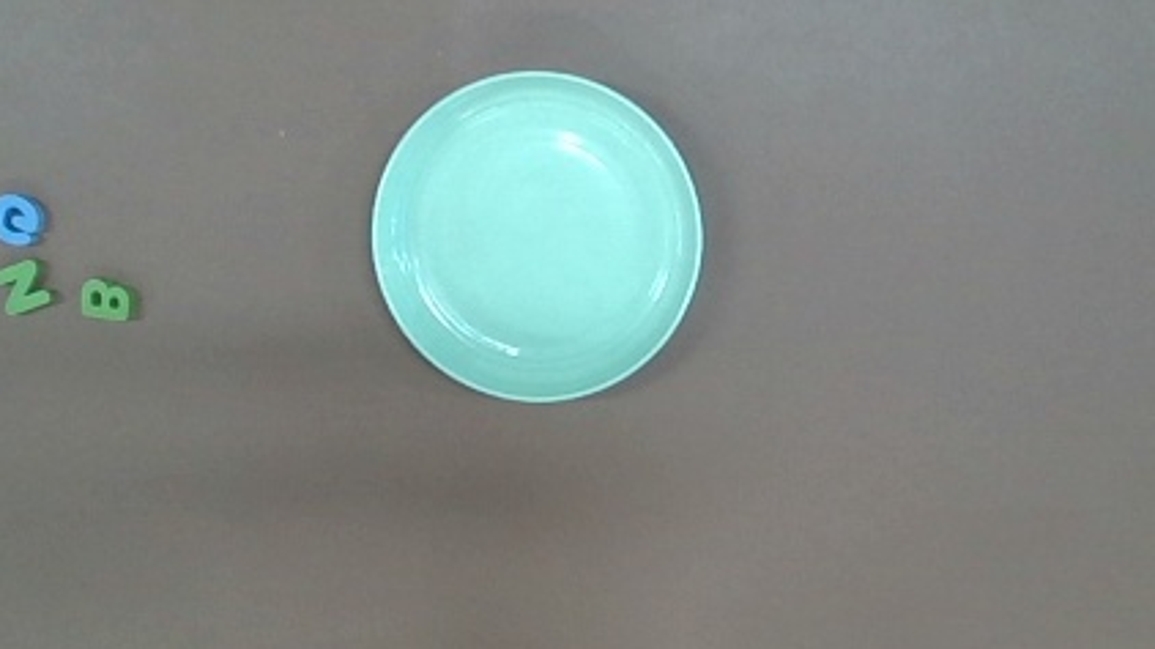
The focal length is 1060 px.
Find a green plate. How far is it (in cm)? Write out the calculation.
Pixel: (537, 236)
Edges: (420, 119), (652, 351)
Span in the image = √((652 - 420)² + (351 - 119)²) = 328 px
Actual span ≈ 19.7 cm
Depth = focal length · actual span / span in the image = 1060 · 19.7 / 328 = 63.7 cm
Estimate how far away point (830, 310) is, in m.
0.664
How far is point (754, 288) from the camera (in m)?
0.663
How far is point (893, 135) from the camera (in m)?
0.642
